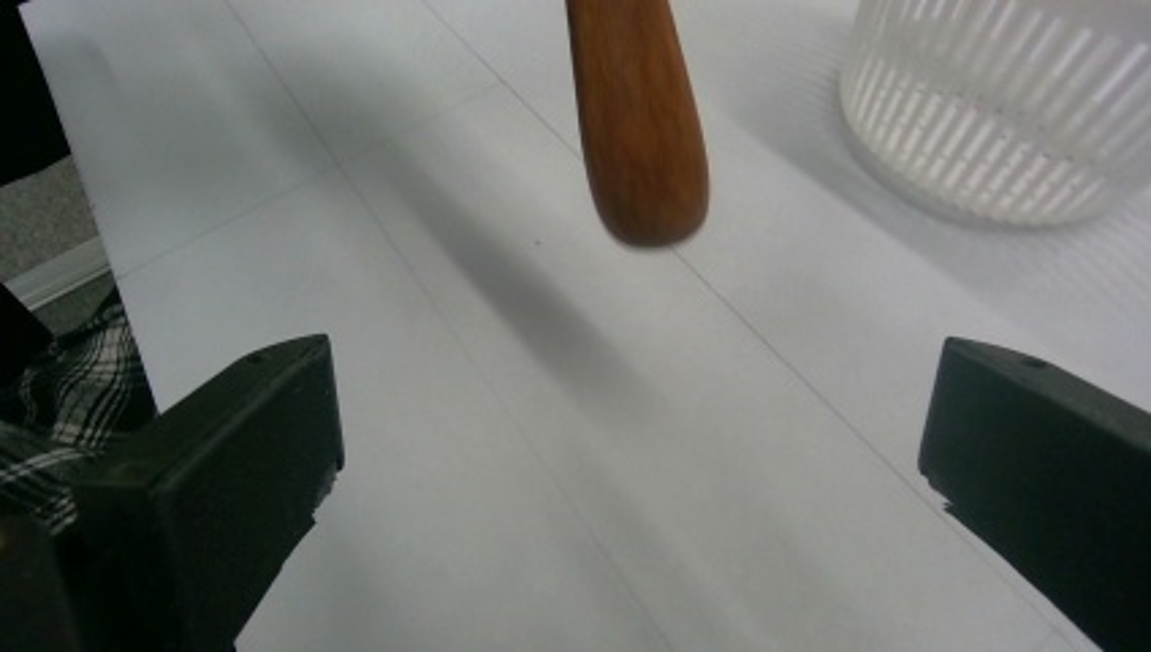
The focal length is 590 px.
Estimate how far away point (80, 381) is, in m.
0.297
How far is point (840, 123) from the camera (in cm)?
27.1
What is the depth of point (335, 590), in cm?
18.7
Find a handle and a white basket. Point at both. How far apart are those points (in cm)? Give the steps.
Handle: at (642, 134), depth ≈ 13.5 cm
White basket: at (997, 88), depth ≈ 19.6 cm
Offset across the image ≈ 13.2 cm
Depth offset = 19.6 − 13.5 = 6.1 cm
Total distance = √(offset across the image² + depth offset²) = √(13.2² + 6.1²) = 14.5 cm
